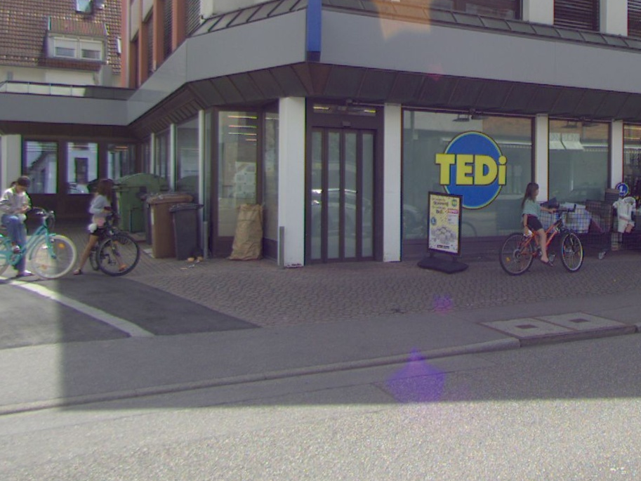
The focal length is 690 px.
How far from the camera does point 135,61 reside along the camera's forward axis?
2195 centimetres

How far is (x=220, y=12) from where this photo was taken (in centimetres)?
1151

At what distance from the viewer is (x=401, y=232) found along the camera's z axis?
11643 millimetres

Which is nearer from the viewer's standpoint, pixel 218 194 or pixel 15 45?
pixel 218 194

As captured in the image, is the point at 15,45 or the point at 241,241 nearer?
the point at 241,241

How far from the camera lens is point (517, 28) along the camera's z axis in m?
11.0

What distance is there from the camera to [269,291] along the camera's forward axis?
8.97 meters

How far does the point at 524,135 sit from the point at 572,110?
113cm

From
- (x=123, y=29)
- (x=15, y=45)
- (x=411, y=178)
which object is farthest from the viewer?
(x=15, y=45)

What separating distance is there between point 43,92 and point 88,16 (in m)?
21.1

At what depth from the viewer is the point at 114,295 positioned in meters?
8.71

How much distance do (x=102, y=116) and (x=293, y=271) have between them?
13.0 m

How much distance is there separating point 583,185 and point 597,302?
197 inches

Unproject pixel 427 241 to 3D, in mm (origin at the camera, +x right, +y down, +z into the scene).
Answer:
(1718, 28, 11016)

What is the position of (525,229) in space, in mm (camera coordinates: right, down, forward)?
(3156, -145, 10365)

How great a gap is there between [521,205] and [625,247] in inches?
145

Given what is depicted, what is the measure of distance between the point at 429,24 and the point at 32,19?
110ft

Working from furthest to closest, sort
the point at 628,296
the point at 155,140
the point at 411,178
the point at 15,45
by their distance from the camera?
the point at 15,45
the point at 155,140
the point at 411,178
the point at 628,296

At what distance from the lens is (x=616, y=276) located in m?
10.0

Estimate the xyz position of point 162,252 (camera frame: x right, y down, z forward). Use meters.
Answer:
(-2.68, 0.17, 12.71)

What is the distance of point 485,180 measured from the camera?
12.1 meters

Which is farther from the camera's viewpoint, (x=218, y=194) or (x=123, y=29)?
(x=123, y=29)

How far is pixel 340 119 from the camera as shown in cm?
1102
